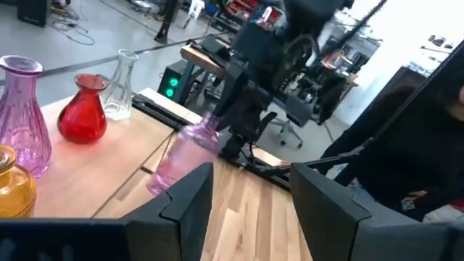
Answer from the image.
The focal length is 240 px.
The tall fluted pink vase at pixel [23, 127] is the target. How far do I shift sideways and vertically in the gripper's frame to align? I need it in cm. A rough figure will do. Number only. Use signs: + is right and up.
-25, -3

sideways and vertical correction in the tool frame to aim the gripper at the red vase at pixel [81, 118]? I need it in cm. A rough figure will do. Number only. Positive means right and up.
-24, -5

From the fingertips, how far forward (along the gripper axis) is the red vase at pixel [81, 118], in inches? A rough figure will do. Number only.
10

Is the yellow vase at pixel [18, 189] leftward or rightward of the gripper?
left

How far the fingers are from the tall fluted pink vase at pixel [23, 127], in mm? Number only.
293

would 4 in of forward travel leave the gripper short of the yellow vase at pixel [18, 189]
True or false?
False

